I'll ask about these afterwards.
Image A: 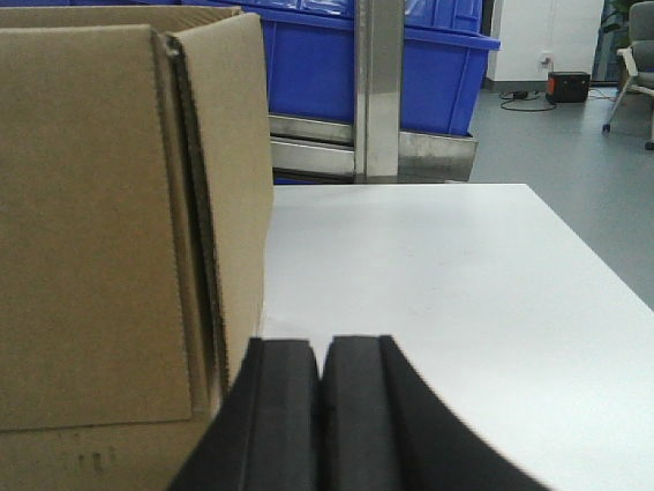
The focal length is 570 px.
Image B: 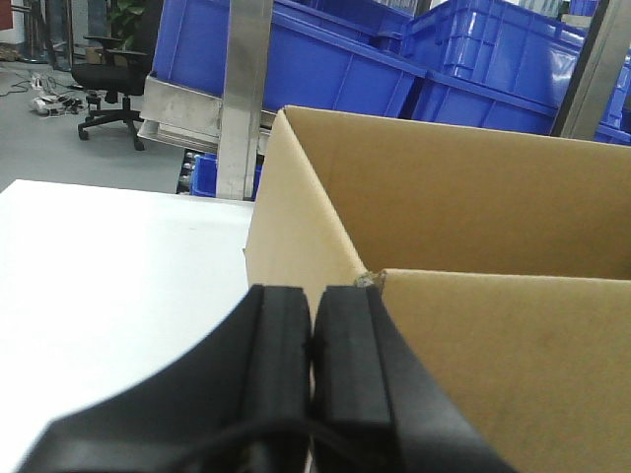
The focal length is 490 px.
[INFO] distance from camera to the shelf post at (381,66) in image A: 75.6cm
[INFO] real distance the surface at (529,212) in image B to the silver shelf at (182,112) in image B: 53.4cm
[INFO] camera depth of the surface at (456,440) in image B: 6.2cm
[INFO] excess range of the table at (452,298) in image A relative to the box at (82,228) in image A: 35.5cm
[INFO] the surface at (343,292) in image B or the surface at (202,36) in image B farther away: the surface at (202,36) in image B
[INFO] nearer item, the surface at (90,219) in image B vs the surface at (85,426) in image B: the surface at (85,426) in image B
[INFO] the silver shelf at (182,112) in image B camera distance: 78.0cm
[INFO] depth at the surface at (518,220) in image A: 68.0cm
